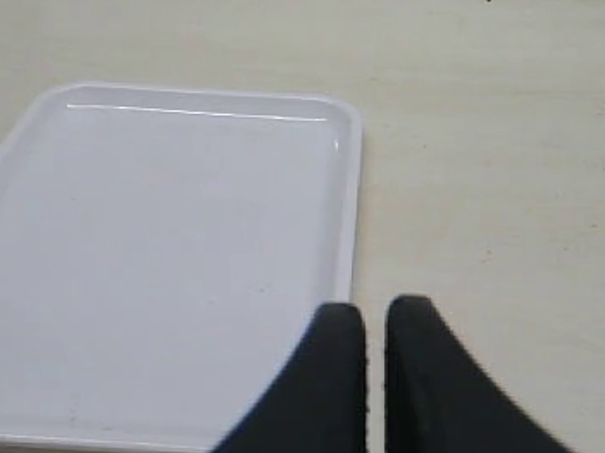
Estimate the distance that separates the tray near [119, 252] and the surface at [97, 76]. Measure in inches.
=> 7.3 inches
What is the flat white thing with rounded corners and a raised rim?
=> An empty white tray
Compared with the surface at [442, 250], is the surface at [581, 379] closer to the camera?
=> yes
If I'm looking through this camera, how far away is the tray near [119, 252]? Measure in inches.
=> The tray near [119, 252] sits about 16.1 inches away.
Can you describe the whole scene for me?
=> An empty white tray with a raised rim lies on a pale, wood-like surface, filling much of the left side of the view. Two dark gripper fingers reach in from the bottom edge, one of them overlapping the tray's lower right corner. The surface to the right of the tray is mostly bare, with just a tiny dark speck at the top edge of the picture.
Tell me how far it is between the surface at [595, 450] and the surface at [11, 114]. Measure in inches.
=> Roughly 14.7 inches in a straight line.
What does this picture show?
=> It shows a gripper's two dark fingers above a light tabletop with an empty white tray on it.
